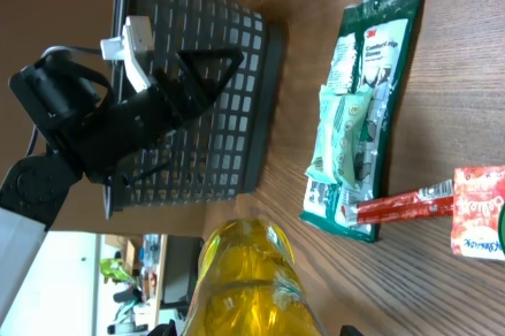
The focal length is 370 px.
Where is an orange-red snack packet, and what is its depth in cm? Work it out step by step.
Location: (484, 184)
Endpoints: (484, 258), (488, 166)
Size in the image = √((488 - 484)² + (258 - 166)²) = 92 px
Physical size ≈ 7.2 cm
Distance = focal length × physical size / size in the image = 370 × 7.2 / 92 = 29.0 cm
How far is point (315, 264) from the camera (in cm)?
54.9
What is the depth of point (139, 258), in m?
2.20
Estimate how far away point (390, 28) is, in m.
0.41
